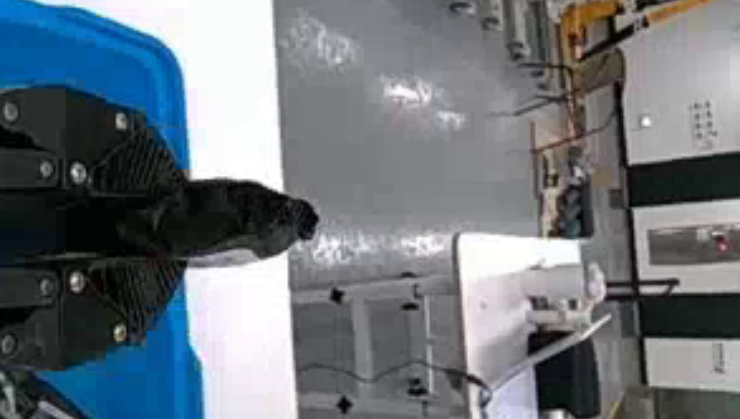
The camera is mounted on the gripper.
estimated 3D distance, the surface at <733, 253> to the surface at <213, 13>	947.4 centimetres
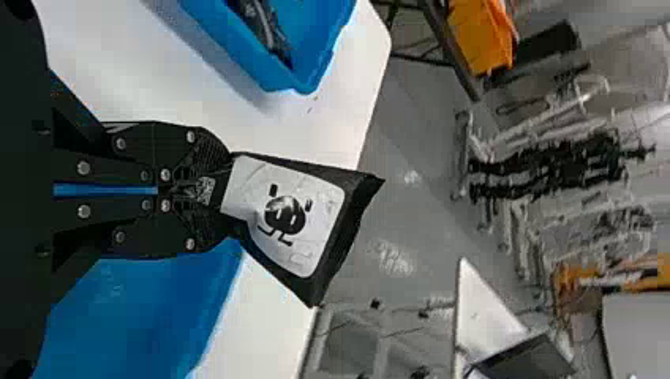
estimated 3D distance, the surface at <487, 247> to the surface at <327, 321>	251.0 centimetres
